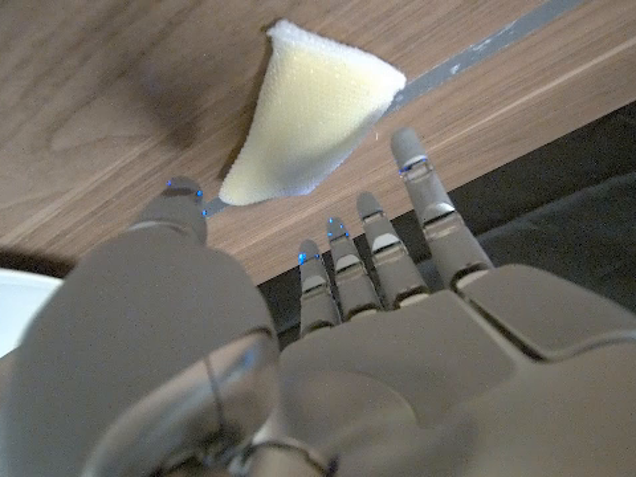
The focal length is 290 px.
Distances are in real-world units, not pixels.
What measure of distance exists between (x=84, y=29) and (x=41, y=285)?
0.558 ft

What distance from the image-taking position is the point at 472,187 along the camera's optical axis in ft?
1.339

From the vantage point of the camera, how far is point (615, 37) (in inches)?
8.66

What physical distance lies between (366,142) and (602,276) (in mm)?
335

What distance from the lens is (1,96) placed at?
0.358ft

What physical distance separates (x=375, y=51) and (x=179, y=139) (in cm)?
10.9

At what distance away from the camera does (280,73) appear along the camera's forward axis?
13.5 cm

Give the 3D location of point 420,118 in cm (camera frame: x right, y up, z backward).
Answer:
(7.7, 8.2, -22.1)

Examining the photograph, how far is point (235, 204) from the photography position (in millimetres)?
220

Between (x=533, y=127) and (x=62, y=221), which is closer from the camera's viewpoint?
(x=62, y=221)

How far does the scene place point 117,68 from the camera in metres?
0.114

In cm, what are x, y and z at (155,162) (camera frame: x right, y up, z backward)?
(-8.9, 3.8, -16.5)

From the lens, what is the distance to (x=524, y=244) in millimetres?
371

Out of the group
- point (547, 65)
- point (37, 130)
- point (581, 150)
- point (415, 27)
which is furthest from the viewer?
point (581, 150)

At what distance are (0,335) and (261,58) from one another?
1.015ft

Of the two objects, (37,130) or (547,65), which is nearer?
(37,130)

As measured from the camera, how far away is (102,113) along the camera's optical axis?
0.128 m
